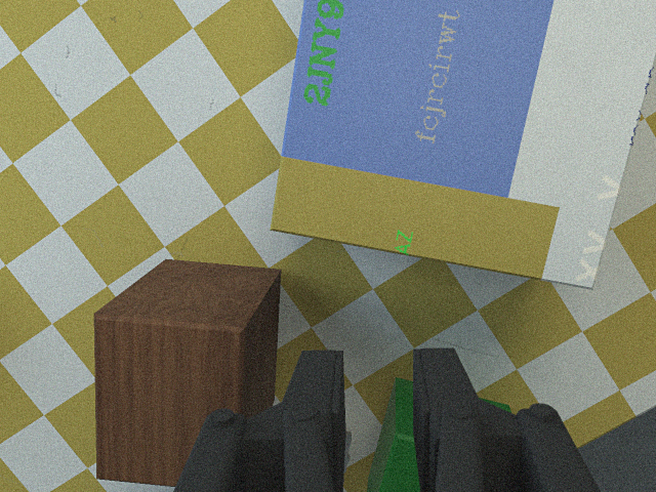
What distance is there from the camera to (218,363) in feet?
0.647

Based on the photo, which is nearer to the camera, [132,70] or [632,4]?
[632,4]

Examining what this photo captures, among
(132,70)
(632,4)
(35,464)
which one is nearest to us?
(632,4)

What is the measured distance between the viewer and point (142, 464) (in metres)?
0.207

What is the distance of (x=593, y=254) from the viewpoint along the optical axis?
18.4 centimetres

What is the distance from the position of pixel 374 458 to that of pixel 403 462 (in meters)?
0.047

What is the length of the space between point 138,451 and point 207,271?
0.068 metres

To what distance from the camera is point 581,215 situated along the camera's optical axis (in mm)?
182

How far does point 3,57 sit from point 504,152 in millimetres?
183

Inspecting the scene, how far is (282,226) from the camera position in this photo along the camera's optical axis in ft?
0.628

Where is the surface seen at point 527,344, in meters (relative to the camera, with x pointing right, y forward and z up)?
(0.076, 0.255, -0.038)

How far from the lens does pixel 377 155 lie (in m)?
0.184

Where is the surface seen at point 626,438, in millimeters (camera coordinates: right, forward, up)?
(547, 1216, -352)

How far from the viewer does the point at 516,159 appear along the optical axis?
0.181m

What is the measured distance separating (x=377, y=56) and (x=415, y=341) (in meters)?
0.120

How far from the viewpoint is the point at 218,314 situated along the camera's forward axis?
20.4cm

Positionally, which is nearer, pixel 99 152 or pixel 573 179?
pixel 573 179

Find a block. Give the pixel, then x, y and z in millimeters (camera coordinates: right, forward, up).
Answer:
(180, 363), at (-43, 198, -34)
